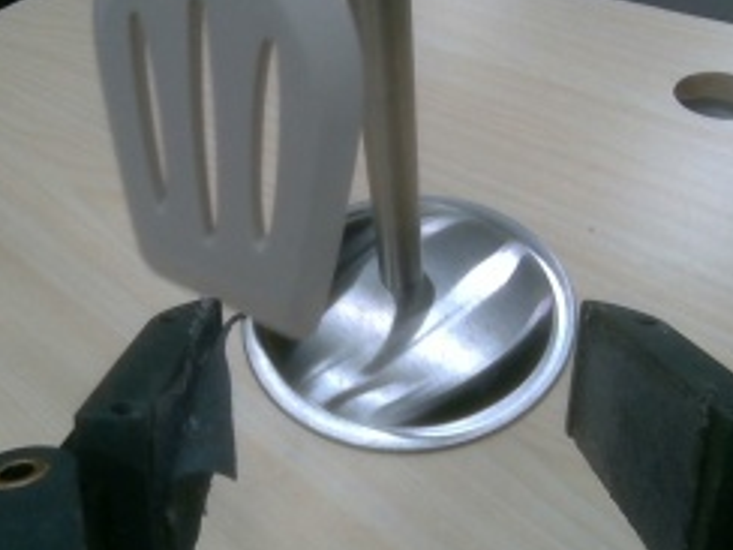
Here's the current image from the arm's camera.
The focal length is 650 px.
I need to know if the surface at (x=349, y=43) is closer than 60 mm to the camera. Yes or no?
no
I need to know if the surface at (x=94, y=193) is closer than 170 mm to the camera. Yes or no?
no
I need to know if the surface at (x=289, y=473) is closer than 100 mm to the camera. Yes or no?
no
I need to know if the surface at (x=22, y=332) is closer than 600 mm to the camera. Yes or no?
yes
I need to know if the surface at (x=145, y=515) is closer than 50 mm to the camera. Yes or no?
no
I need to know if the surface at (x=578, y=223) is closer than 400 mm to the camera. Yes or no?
yes
